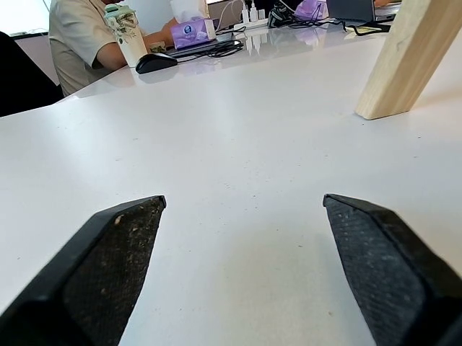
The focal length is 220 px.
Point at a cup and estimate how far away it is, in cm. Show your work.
Pixel: (120, 18)
Edge pixels: (116, 38), (138, 27)
Apparent size = √((138 - 116)² + (38 - 27)²) = 25 px
Real size ≈ 7.3 cm
Distance = focal length × real size / apparent size = 220 × 7.3 / 25 = 64.2 cm
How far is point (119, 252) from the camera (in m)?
0.067
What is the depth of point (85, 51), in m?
0.762
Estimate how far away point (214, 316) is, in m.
0.089
